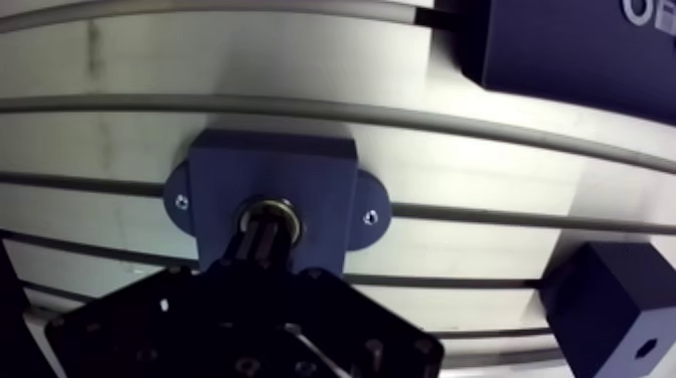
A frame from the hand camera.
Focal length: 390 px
In camera coordinates, the spot at pixel x=46, y=37 has a depth of 15.0 centimeters.
Relative to the camera, the spot at pixel x=255, y=211 sits at a depth of 17.0 centimeters.
The spot at pixel x=547, y=83 sits 16.1 centimeters from the camera.
The nearer to the camera, of the spot at pixel x=450, y=356 and the spot at pixel x=434, y=188, is the spot at pixel x=434, y=188.
The estimated distance from the spot at pixel x=137, y=247 to the spot at pixel x=450, y=356 is 23.6 centimeters.
The z-distance from the camera to the spot at pixel x=137, y=247 is 21.5 centimeters.
